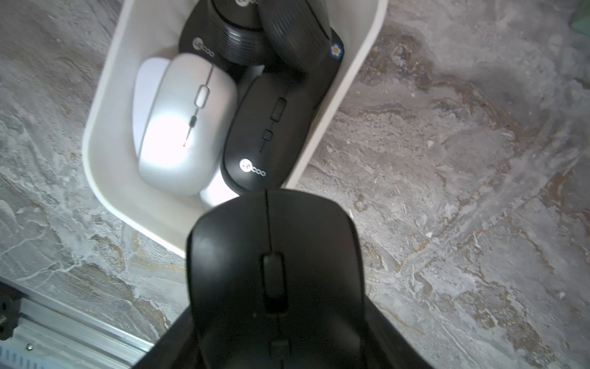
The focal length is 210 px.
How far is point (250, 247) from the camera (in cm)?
6.2
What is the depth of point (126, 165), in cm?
18.7
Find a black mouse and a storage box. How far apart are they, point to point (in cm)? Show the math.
Black mouse: at (271, 123), depth ≈ 15.2 cm
Storage box: at (103, 155), depth ≈ 17.2 cm
Difference across the image ≈ 14.3 cm
Depth difference = 17.2 − 15.2 = 2.0 cm
Distance = √(difference across the image² + depth difference²) = √(14.3² + 2.0²) = 14.4 cm
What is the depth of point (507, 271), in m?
0.211
